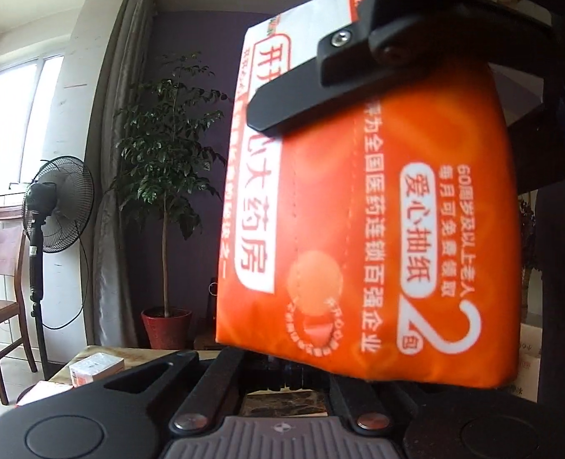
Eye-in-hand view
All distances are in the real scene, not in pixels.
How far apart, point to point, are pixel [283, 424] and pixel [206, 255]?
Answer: 179.1 centimetres
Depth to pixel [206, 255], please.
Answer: 178.7 centimetres
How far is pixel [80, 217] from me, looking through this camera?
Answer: 115.7 centimetres
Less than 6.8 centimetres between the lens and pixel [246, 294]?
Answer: no
